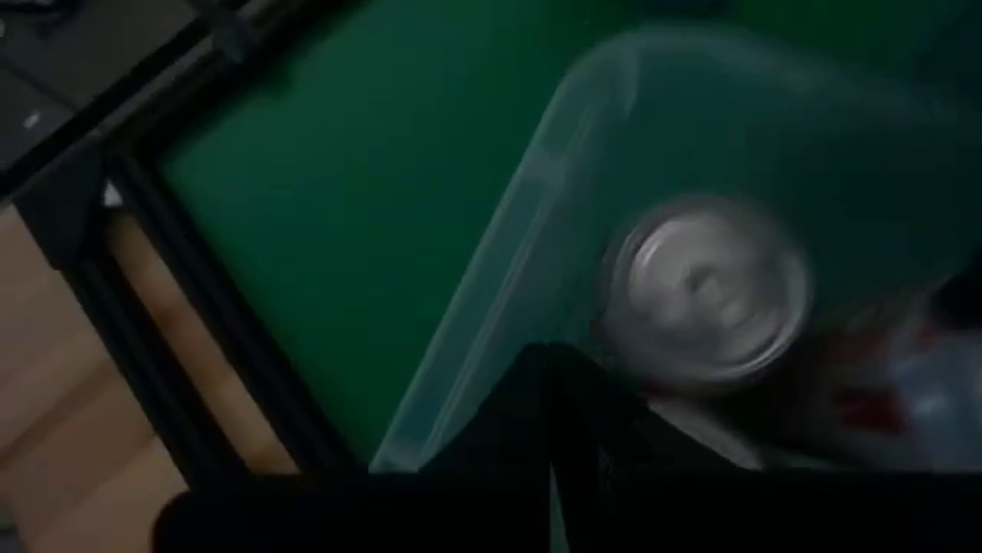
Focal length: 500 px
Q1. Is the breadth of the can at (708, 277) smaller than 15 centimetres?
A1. yes

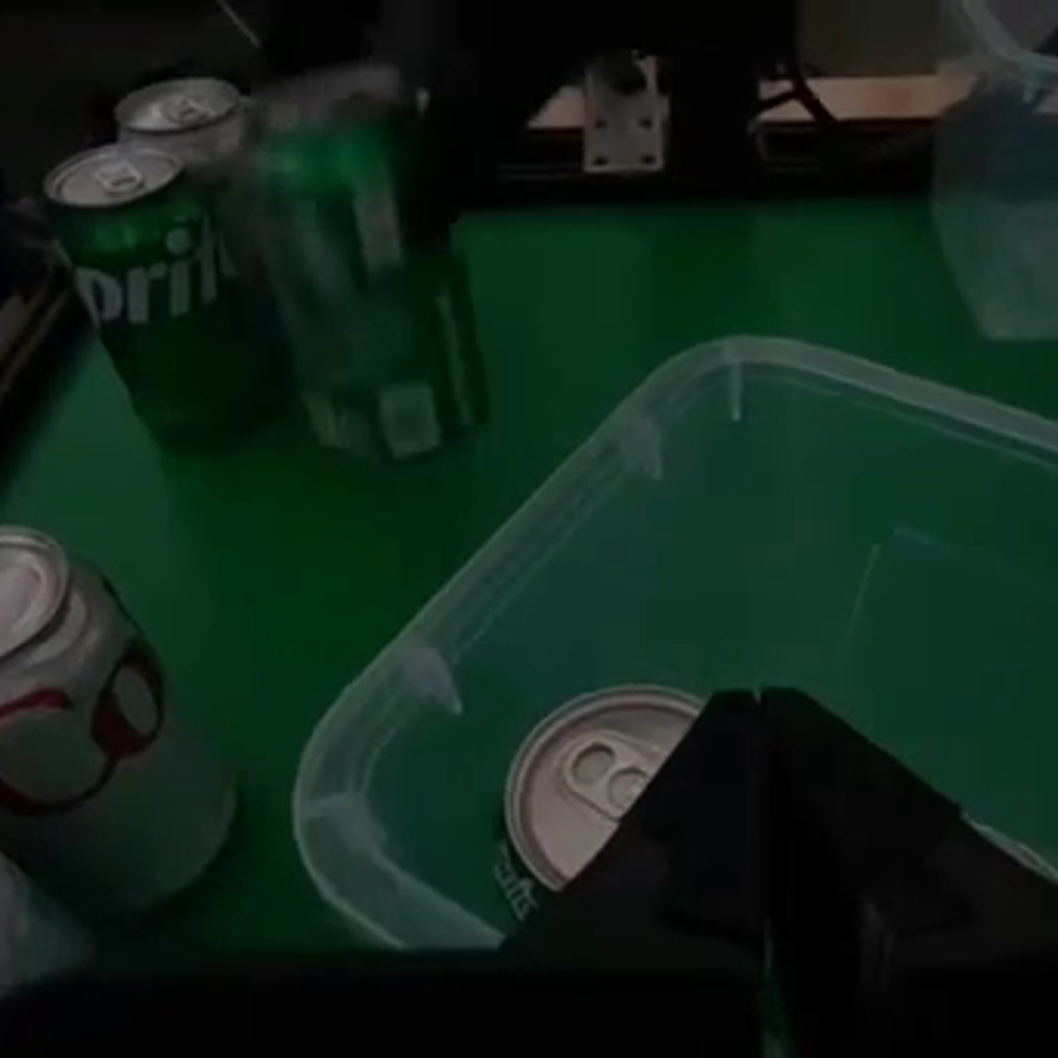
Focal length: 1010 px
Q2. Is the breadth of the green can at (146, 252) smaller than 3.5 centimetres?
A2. no

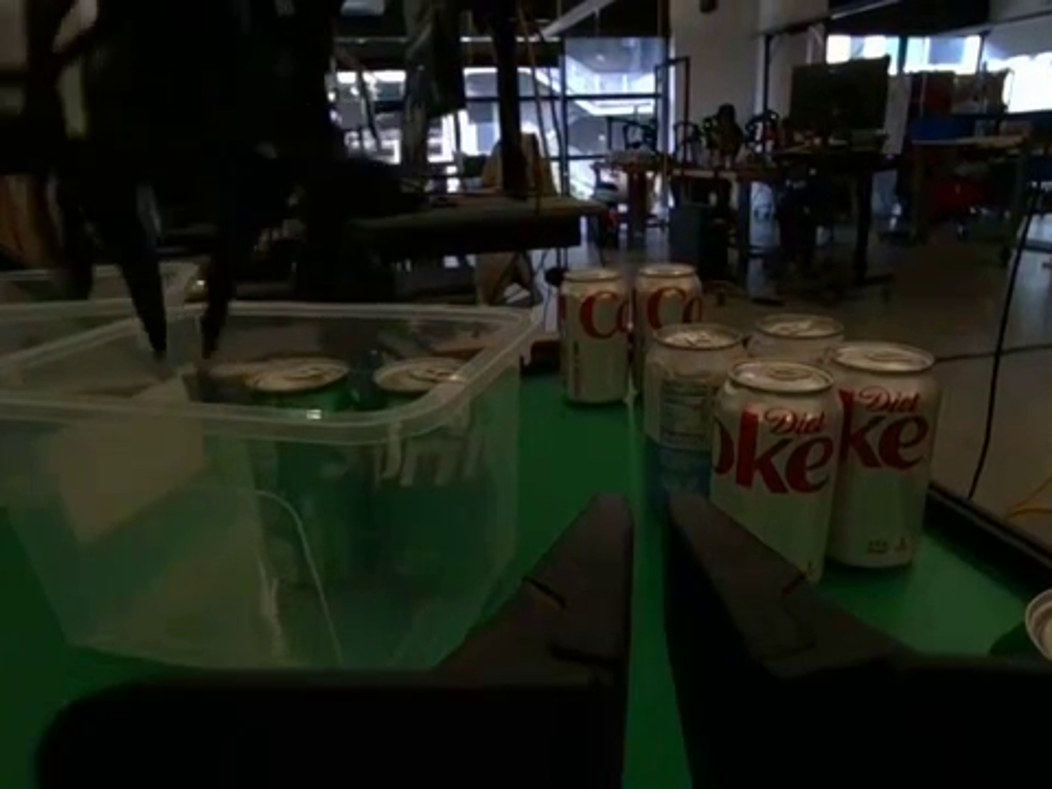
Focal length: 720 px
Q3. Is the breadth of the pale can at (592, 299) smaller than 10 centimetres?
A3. yes

